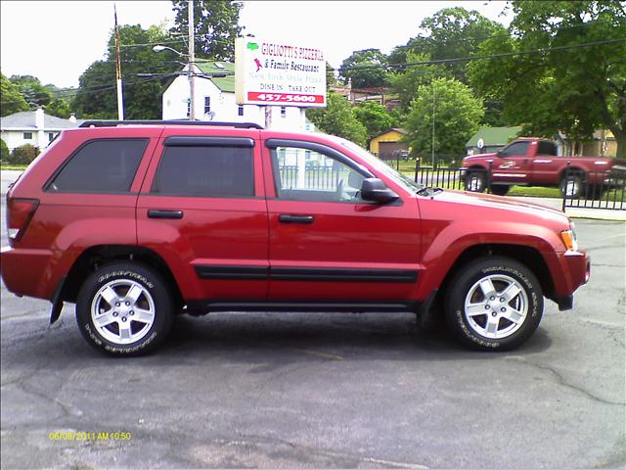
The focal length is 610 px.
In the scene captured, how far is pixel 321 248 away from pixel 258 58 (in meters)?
14.4

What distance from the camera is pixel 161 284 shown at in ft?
16.1

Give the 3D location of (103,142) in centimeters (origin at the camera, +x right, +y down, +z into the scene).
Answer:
(-173, -76, 502)

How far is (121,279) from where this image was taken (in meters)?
4.87

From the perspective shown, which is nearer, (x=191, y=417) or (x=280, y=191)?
(x=191, y=417)

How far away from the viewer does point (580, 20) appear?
2731 cm

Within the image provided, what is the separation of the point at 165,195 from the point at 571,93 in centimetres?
2617

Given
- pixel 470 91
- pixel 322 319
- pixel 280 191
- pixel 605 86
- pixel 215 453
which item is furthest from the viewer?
pixel 470 91

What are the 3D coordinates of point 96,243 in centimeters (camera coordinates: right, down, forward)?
(-171, 7, 479)

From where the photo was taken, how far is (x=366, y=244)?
491cm

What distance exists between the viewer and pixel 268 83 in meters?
19.0

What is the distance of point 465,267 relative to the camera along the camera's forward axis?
5.09m

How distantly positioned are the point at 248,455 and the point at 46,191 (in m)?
2.78

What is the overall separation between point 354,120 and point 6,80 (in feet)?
84.5

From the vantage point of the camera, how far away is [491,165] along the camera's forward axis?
72.4 ft

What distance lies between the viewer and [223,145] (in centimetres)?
502

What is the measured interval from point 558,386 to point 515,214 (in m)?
1.43

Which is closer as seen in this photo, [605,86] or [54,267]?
[54,267]

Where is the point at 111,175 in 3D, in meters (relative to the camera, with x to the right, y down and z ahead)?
(-1.64, -0.48, 4.95)

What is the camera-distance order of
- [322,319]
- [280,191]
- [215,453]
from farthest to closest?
[322,319] > [280,191] > [215,453]

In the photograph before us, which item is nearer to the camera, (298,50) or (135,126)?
(135,126)

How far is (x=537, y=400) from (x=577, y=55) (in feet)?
85.8

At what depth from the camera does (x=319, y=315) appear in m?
6.29
